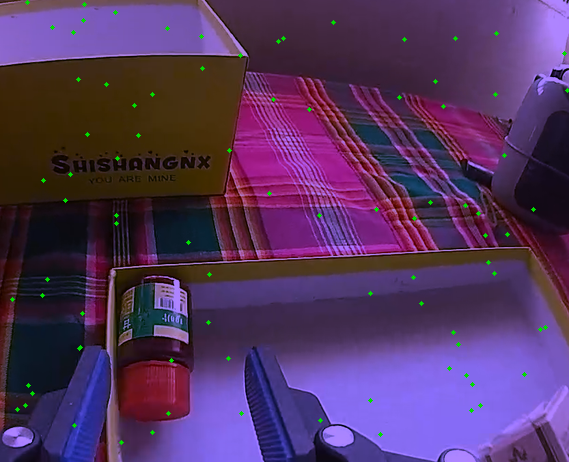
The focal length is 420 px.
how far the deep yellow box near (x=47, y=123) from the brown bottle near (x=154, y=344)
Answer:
about 0.133 m
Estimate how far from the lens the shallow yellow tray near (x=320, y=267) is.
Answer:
about 0.208 m
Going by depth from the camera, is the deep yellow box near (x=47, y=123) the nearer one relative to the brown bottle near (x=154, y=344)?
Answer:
no
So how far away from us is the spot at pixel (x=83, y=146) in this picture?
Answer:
about 0.209 m
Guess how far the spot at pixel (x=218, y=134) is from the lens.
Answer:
about 0.235 m
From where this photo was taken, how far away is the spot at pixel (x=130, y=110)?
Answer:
about 0.205 m
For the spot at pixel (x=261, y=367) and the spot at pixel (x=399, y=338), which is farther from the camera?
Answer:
the spot at pixel (x=399, y=338)
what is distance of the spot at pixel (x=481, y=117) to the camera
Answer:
about 0.532 m
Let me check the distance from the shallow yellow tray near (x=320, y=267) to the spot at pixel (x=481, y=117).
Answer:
about 0.456 m
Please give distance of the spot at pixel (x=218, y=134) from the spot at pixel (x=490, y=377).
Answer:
about 0.217 m
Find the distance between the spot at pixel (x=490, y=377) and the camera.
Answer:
about 0.221 m
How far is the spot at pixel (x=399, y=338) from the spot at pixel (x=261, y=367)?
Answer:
about 0.140 m
